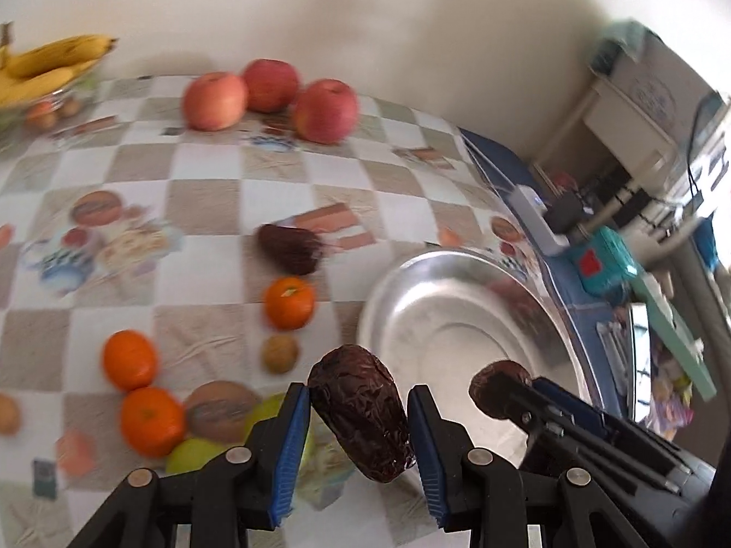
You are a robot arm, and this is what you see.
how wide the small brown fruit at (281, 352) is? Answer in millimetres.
about 23 mm
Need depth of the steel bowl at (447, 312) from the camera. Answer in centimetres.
about 29 cm
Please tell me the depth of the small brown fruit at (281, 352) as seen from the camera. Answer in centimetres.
about 20 cm
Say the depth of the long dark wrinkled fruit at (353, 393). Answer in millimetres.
about 111 mm
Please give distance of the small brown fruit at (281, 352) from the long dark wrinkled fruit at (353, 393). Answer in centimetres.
about 10 cm
